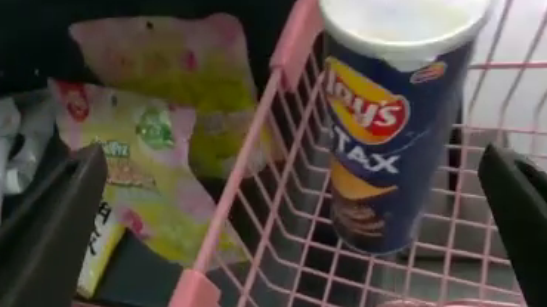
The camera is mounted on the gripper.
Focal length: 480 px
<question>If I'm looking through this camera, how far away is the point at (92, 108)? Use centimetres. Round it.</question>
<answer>41 centimetres</answer>
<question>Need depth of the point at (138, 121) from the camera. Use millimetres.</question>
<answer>381 millimetres</answer>
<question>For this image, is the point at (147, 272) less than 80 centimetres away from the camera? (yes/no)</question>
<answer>yes</answer>
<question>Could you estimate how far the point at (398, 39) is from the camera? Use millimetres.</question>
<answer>193 millimetres</answer>
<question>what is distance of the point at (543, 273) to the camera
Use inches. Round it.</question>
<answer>4 inches</answer>
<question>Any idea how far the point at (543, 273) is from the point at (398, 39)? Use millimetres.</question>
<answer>118 millimetres</answer>
